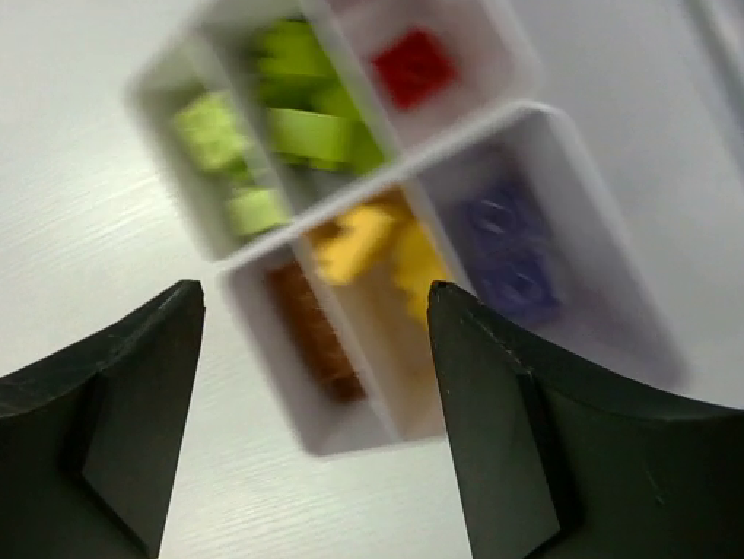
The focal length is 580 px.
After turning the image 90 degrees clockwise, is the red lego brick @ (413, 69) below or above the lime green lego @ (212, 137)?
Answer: Below.
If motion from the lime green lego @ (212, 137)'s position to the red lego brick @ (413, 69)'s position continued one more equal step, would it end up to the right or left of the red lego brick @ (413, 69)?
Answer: Right.
